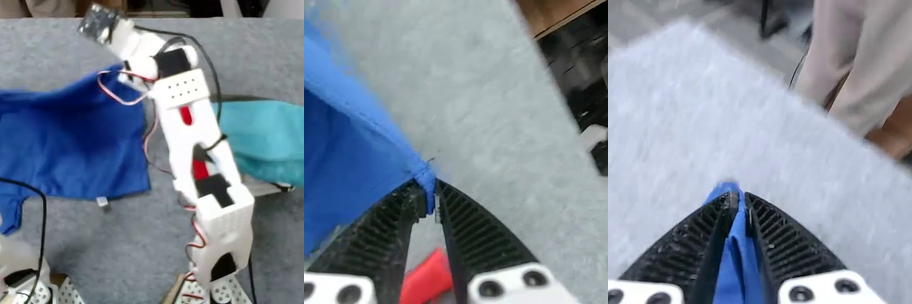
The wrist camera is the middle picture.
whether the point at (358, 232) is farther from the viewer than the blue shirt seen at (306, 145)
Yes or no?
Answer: no
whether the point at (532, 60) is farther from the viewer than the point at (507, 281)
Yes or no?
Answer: yes
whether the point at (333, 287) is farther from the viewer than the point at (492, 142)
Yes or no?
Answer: no
